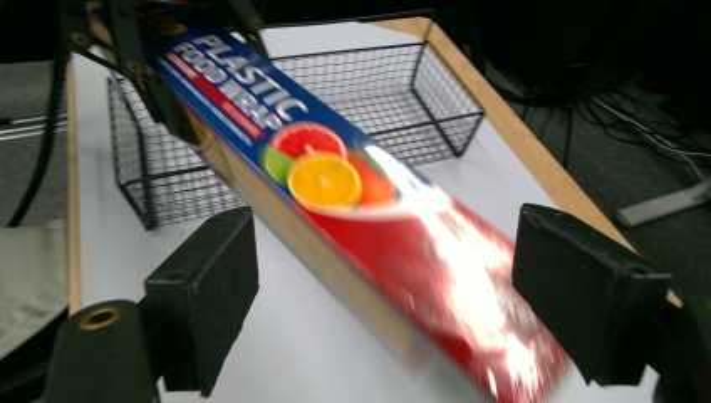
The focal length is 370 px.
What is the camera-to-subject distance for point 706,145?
5.388ft

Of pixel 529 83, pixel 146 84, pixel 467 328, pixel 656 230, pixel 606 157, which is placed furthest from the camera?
pixel 529 83

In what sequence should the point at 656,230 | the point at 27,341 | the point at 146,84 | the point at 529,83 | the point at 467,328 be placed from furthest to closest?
the point at 529,83, the point at 656,230, the point at 27,341, the point at 146,84, the point at 467,328

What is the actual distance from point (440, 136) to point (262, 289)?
11.75 inches

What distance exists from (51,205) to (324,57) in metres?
1.00

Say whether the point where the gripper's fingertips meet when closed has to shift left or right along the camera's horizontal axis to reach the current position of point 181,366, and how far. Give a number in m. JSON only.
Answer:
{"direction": "left", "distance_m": 0.041}

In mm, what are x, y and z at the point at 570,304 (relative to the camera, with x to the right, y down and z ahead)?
(46, 22, 77)

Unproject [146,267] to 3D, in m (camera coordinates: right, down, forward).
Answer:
(-0.193, 0.062, 0.336)

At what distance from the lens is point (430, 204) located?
150mm

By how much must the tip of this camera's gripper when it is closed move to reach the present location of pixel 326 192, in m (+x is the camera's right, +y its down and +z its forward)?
(-0.021, -0.010, 0.040)

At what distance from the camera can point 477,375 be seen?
11.4 cm

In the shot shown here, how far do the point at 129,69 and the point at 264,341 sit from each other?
9.19 inches

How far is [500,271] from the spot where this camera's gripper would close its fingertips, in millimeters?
53

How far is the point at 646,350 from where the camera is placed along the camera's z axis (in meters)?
0.07

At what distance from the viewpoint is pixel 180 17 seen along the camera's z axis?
0.21m

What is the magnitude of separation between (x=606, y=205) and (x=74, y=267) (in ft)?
5.25

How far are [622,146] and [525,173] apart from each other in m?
1.47

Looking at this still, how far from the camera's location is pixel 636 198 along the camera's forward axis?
1.42 meters

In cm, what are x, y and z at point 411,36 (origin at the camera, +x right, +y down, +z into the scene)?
(9.7, -28.3, 62.4)

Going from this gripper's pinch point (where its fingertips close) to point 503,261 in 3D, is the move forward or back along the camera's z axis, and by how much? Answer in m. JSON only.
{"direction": "forward", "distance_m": 0.023}

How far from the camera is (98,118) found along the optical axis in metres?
0.43

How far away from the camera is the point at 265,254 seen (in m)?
0.36

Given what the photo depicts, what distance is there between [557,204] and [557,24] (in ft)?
4.40

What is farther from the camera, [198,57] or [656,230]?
[656,230]

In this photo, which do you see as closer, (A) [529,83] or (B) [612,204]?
(B) [612,204]

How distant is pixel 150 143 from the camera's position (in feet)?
1.37

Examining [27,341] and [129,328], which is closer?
[129,328]
